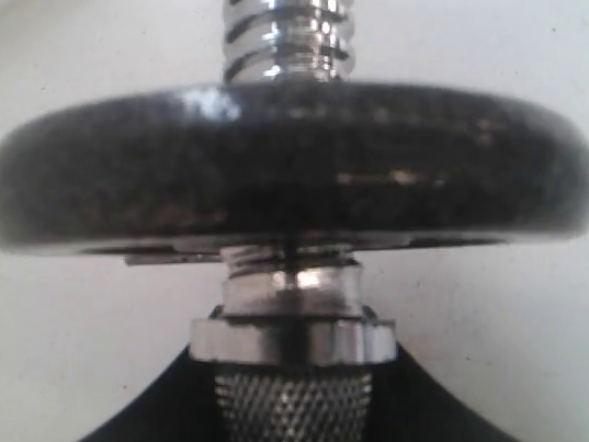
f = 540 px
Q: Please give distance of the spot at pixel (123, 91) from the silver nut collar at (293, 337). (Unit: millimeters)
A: ~123 mm
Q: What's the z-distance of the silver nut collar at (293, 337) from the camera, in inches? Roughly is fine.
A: ~3 in
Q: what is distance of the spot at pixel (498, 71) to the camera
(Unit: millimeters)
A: ~155 mm
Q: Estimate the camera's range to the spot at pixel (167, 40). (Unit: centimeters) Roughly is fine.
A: ~17 cm
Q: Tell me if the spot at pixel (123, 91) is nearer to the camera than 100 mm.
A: No
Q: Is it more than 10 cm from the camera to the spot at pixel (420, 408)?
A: No
